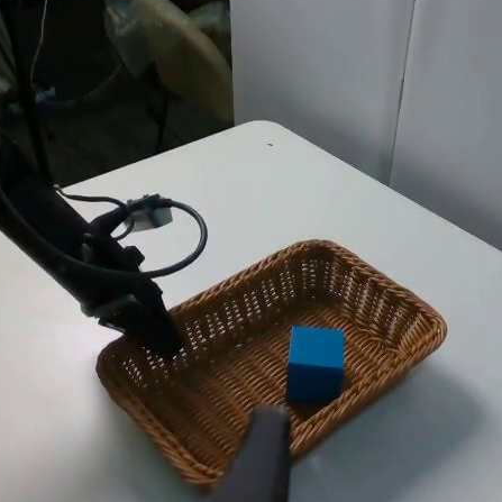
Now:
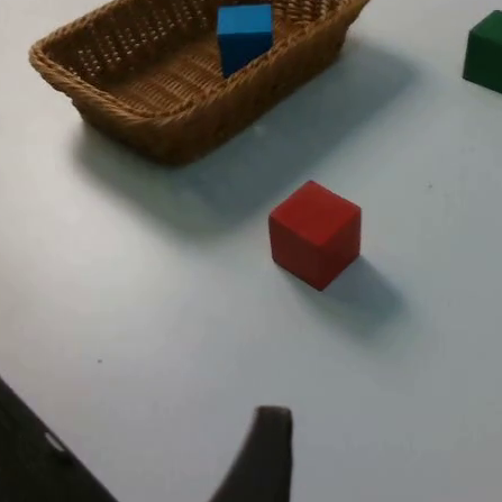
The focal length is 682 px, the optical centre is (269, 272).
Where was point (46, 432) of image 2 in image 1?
out of view
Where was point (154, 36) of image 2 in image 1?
[222, 330]
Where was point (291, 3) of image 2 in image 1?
[360, 310]
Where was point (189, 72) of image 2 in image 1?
[251, 378]
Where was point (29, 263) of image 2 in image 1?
out of view
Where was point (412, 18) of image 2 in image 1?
[480, 339]
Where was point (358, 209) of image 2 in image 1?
out of view
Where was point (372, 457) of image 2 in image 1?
out of view
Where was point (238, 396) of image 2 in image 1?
out of view
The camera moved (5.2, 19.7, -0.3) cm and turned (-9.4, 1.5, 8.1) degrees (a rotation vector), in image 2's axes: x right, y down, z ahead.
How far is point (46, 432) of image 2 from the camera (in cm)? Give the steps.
In image 1: out of view, so can't triangulate
Depth ≈ 45.3 cm
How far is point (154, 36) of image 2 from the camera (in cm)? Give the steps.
In image 1: (222, 330)
Lens distortion: small
Without the rotation = (222, 330) rotated by (9.4, -1.5, -8.1) degrees = (205, 226)
Disparity in y = 226 - 36 = 190 px
Pixels from centre = 226 - 272 = -46 px
Depth = (focal length · move down - pixels from centre · move ahead) / disparity = (682 · 19.7 - (-46) · (-0.3)) / 190 = (13435.4 - 13.8) / 190 = 13421.6 / 190 = 70.6 cm
